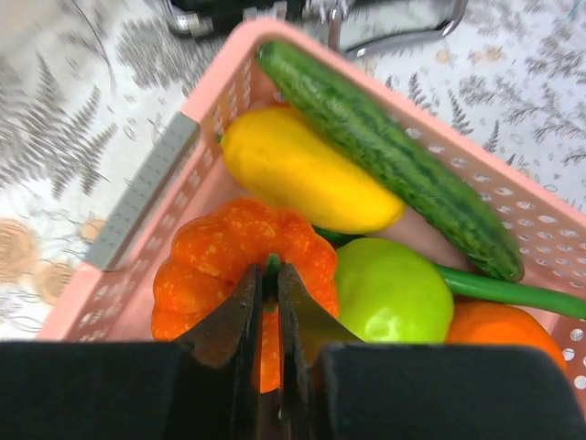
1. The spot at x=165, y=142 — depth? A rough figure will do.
18 centimeters
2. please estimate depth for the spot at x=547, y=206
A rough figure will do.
21 centimeters
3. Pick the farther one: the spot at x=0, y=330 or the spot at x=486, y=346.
the spot at x=0, y=330
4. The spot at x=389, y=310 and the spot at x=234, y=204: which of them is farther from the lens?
the spot at x=389, y=310
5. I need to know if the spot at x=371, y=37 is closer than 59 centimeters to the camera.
yes
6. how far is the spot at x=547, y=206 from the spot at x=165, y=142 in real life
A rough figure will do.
20 centimeters
